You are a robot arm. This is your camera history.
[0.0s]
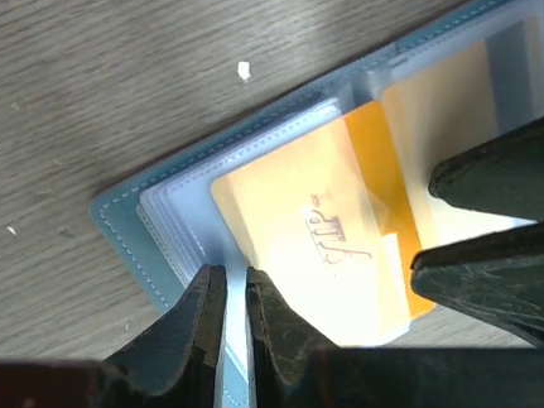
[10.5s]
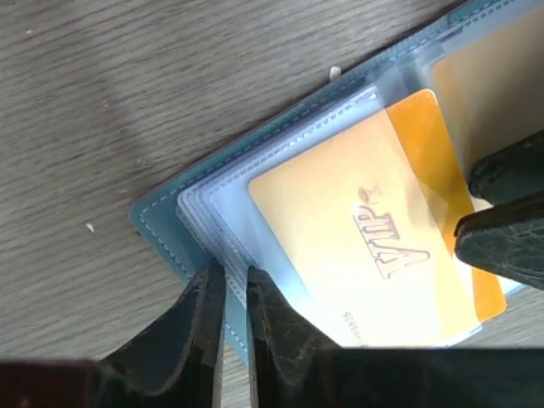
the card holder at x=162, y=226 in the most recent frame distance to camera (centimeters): 14
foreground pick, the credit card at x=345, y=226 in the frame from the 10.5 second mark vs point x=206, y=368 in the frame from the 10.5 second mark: point x=206, y=368 in the frame from the 10.5 second mark
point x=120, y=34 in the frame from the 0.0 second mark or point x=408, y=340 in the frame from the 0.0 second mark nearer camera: point x=120, y=34 in the frame from the 0.0 second mark
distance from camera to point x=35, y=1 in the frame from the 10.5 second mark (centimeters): 11
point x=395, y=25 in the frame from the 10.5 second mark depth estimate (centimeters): 13
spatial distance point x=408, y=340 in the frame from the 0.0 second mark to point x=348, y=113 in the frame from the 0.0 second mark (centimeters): 11
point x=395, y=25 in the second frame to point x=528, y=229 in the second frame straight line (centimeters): 6
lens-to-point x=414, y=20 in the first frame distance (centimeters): 15
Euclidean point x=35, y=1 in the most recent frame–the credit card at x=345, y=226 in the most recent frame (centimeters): 10
